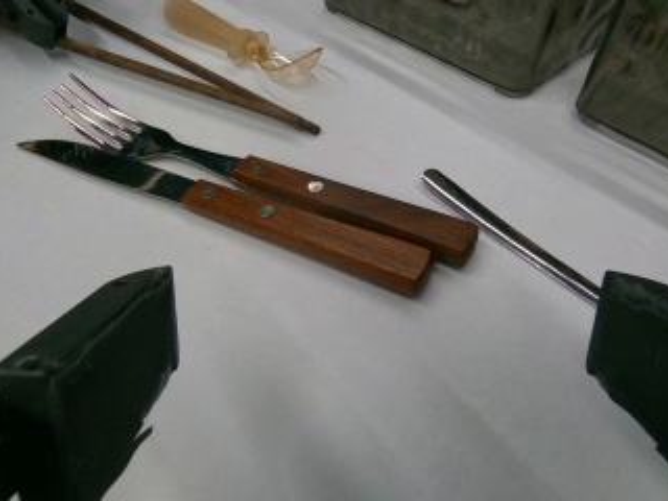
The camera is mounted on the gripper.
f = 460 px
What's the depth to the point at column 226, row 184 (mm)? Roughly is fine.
188 millimetres

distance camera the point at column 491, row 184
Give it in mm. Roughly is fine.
178 millimetres

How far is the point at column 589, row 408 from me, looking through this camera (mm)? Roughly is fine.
123 millimetres

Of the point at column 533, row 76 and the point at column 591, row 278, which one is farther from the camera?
the point at column 533, row 76

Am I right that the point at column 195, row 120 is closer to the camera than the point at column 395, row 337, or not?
no

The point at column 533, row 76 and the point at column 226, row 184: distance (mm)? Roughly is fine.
145 millimetres

